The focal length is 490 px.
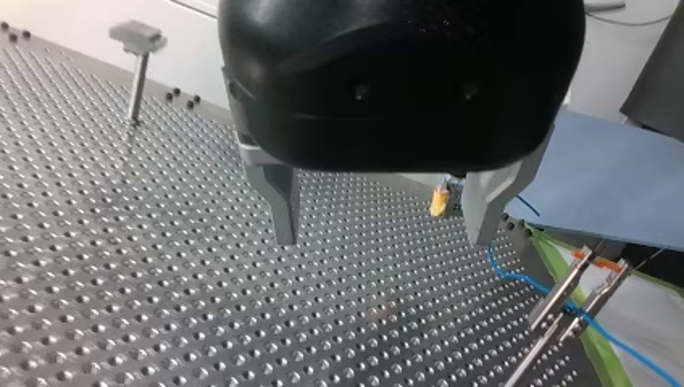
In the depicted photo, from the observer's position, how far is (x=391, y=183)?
2.353 ft

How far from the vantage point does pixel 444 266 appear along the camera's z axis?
0.557 meters

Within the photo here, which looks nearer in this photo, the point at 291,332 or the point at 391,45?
the point at 391,45

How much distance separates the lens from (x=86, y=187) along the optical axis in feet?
1.421

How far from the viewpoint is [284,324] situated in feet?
1.252

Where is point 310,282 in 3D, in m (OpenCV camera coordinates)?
(-0.033, 0.066, 0.437)

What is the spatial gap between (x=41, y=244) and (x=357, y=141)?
0.347m

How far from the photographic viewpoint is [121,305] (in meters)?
0.337

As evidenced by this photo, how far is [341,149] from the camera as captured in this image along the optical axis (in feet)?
0.317

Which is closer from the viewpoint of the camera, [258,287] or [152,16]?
[258,287]

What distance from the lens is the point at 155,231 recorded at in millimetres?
418

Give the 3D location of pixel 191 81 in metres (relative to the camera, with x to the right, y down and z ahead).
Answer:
(-0.366, -0.299, 1.152)

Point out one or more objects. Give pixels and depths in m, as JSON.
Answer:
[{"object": "clip", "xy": [558, 292], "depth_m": 0.295}]

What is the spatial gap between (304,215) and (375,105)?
452mm

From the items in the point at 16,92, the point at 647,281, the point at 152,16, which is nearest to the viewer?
the point at 16,92

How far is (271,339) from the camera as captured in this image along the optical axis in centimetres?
36.2

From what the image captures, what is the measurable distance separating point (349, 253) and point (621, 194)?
63.3 cm

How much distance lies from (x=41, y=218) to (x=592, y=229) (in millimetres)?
756
